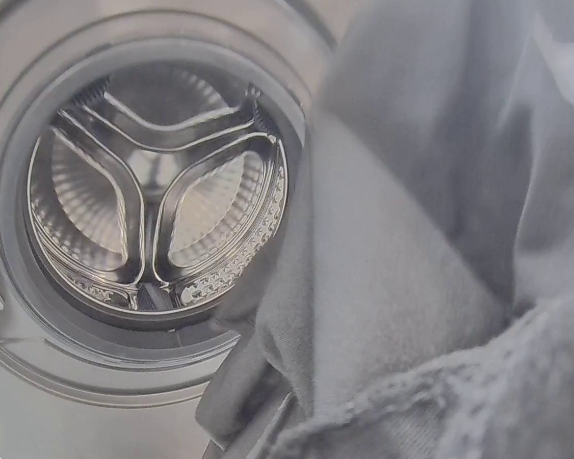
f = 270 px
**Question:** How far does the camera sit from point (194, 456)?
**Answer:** About 0.367 m

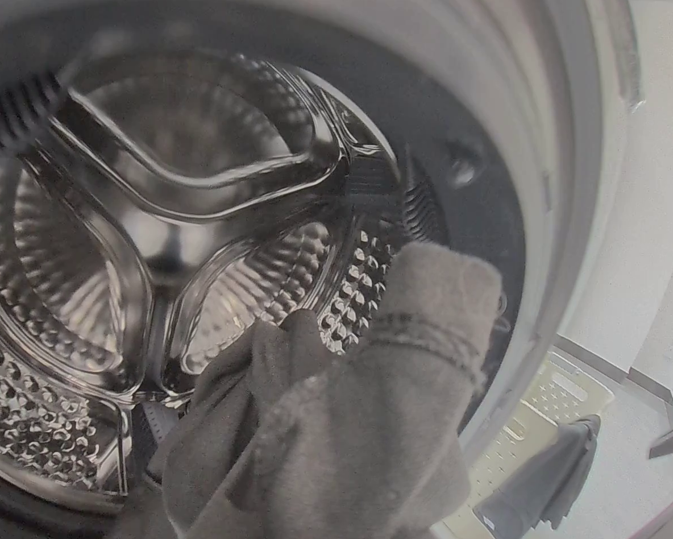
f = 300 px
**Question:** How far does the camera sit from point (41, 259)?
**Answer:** About 0.235 m

